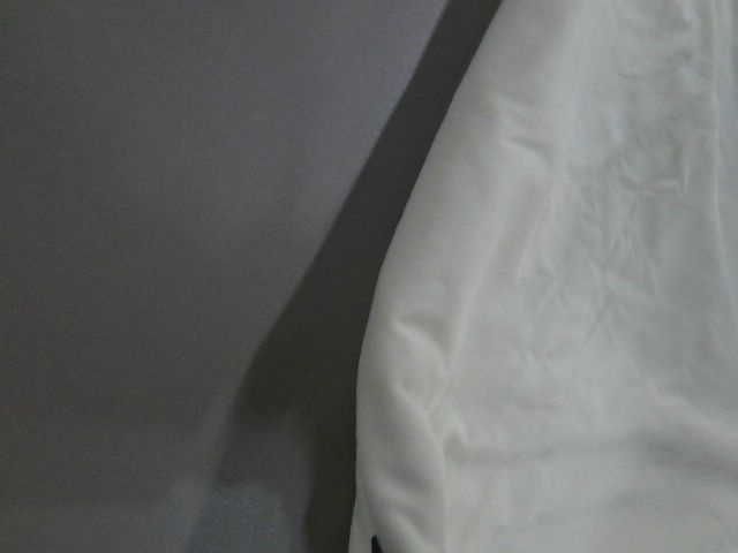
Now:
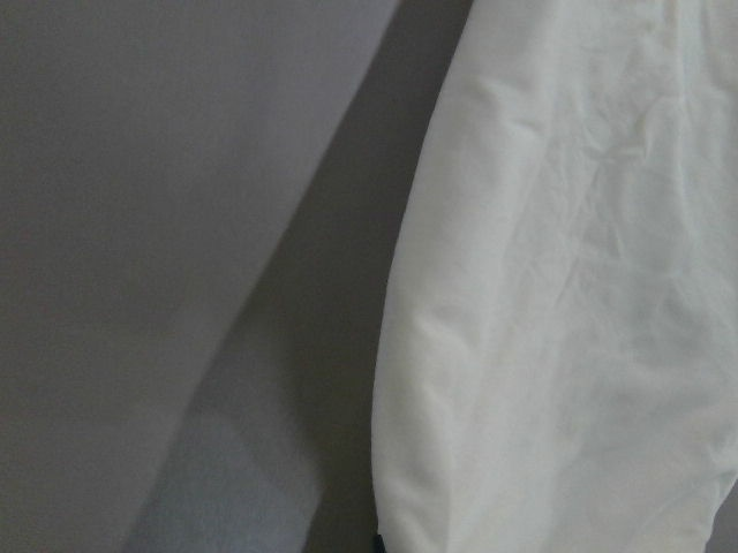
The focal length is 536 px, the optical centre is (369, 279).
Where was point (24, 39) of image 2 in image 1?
out of view
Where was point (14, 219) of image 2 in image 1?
out of view
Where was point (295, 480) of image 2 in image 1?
out of view
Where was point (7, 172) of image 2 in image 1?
out of view
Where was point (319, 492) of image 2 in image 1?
out of view
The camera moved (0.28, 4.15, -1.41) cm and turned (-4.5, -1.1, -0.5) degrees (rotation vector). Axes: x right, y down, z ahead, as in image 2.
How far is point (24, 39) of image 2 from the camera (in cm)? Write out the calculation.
Match in image 1: out of view, so can't triangulate
Estimated depth ≈ 13.7 cm
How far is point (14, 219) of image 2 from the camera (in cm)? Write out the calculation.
Match in image 1: out of view, so can't triangulate
Estimated depth ≈ 14.1 cm
